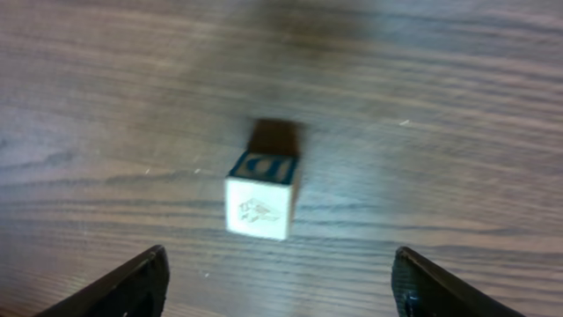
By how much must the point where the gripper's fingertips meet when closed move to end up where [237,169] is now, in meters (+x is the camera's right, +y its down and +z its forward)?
(-0.020, -0.029, 0.040)

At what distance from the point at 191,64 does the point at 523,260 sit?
0.650ft

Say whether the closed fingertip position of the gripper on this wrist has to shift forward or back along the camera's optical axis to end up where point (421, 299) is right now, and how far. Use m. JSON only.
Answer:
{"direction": "back", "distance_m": 0.019}

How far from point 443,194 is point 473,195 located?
1.4 cm

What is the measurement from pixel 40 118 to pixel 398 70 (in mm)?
200

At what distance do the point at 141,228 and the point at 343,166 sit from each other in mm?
141

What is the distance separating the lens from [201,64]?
13.7 cm

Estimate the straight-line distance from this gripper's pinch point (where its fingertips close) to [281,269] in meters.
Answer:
0.097

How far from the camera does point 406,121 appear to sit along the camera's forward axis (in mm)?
131

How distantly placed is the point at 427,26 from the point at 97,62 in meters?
0.157

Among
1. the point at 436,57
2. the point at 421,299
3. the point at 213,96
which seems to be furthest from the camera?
the point at 213,96

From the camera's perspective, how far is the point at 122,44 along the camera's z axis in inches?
5.50

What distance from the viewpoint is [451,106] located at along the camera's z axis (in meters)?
0.124

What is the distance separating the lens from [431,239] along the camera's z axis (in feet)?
0.505

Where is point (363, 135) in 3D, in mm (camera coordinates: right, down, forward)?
(41, -11, 137)

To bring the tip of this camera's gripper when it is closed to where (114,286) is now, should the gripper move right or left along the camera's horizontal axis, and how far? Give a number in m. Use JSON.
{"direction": "left", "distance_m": 0.038}

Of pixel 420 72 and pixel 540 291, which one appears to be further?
pixel 540 291

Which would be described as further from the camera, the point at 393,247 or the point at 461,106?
the point at 393,247

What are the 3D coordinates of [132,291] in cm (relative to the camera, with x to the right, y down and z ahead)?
(-3.7, 3.4, 7.2)

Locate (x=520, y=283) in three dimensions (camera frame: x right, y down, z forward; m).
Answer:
(0.132, 0.069, 0.155)

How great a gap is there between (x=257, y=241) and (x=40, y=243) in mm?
178

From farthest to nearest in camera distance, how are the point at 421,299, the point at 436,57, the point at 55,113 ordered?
1. the point at 55,113
2. the point at 436,57
3. the point at 421,299

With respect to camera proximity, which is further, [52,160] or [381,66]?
[52,160]

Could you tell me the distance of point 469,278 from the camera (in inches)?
6.31

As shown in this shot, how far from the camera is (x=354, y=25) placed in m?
0.118

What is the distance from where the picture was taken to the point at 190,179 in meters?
0.167

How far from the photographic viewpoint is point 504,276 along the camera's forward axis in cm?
15.5
